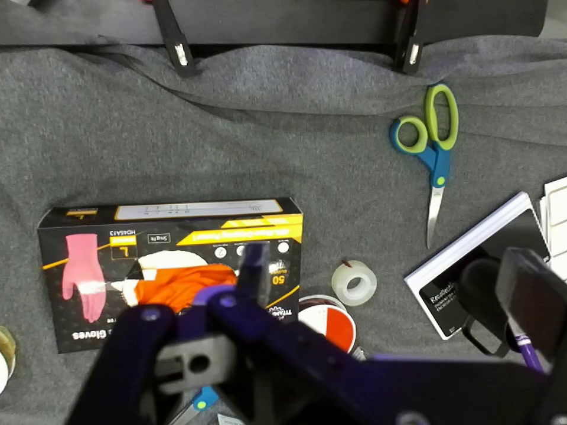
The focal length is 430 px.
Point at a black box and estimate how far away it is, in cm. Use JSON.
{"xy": [196, 234], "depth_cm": 41.7}
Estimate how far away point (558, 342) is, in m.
0.12
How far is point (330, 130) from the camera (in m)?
0.48
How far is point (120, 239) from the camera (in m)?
0.40
